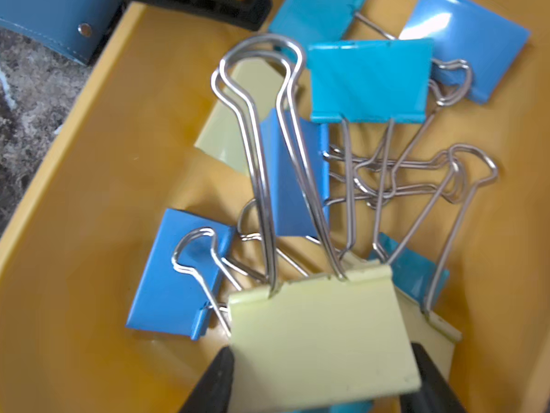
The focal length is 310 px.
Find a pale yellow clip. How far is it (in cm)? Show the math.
Position in the image: (319, 323)
Edge pixels: (233, 354), (406, 325)
Size in the image = √((406 − 233)² + (354 − 325)²) = 175 px
Actual size ≈ 5.0 cm
Depth = focal length × actual size / size in the image = 310 × 5.0 / 175 = 8.9 cm
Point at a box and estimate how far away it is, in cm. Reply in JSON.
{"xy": [65, 198], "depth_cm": 11.2}
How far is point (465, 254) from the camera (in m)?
0.145
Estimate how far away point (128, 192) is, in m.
0.136
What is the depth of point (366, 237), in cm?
15.0
